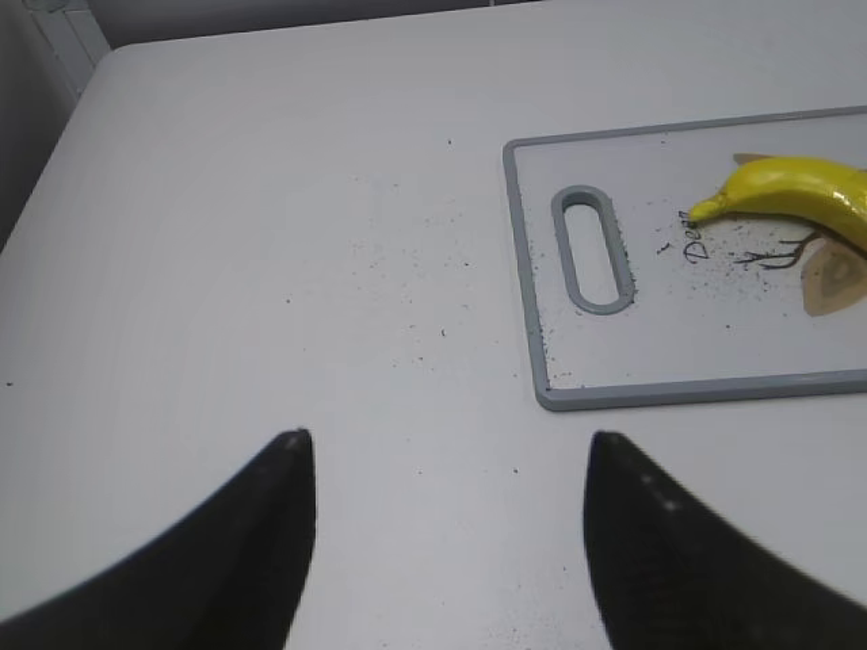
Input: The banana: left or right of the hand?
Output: Right.
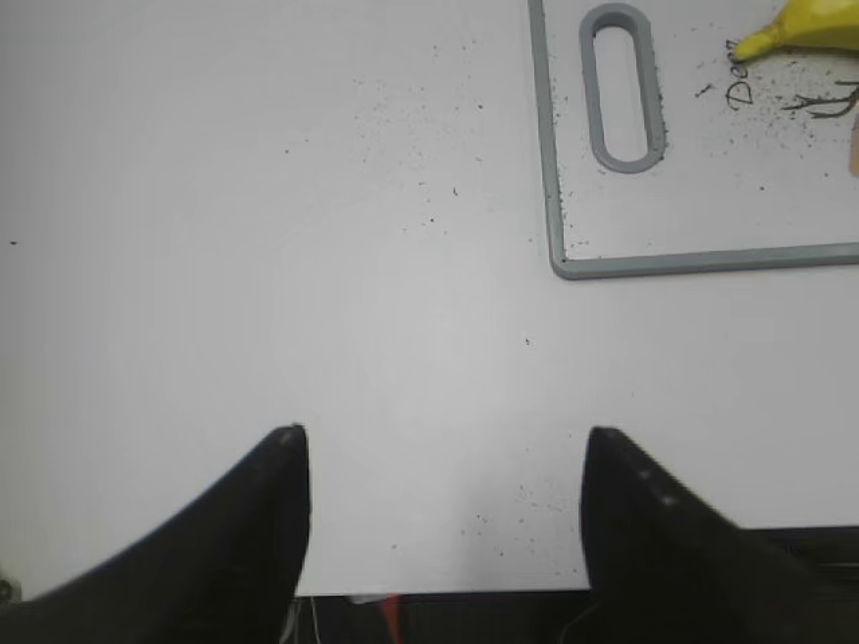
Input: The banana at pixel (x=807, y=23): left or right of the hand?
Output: Right.
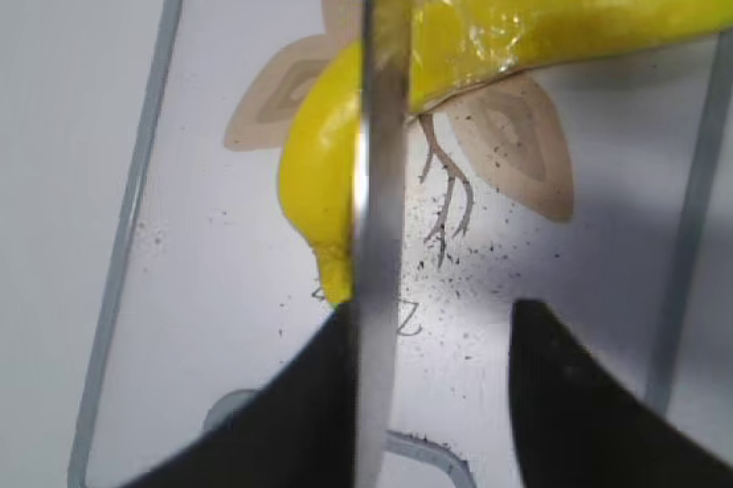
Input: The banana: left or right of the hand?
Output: Right.
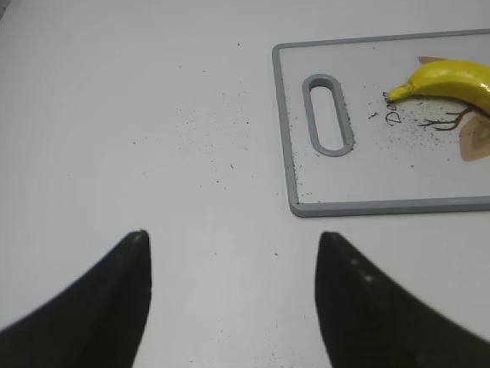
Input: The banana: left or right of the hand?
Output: Right.
